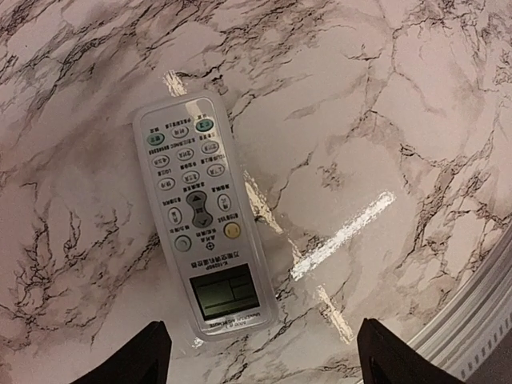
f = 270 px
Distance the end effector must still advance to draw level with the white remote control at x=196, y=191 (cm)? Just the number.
5.6
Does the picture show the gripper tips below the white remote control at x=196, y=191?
yes
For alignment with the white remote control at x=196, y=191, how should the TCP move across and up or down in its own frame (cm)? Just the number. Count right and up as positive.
-3.3, 3.6
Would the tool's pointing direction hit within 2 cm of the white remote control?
no
